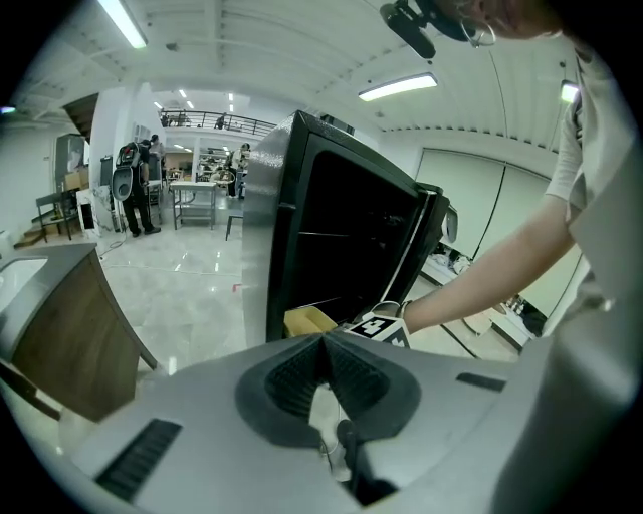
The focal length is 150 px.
What depth does the camera see pixel (310, 168) at?
16.6 centimetres
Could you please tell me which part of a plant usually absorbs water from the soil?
The roots usually absorb water from the soil.
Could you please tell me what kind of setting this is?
A large, bright indoor workspace.
Figure out whether the fridge @ (342, 241) or pixel (212, 301) is nearer the camera.
the fridge @ (342, 241)
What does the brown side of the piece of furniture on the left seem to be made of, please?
It seems to be made of wood.
Pixel (389, 283) — depth?
45.5 centimetres
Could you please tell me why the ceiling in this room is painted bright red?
The ceiling is actually a pale, whitish colour, not bright red.
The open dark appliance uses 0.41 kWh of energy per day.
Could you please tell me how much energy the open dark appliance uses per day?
The open dark appliance uses 0.41 kWh per day.
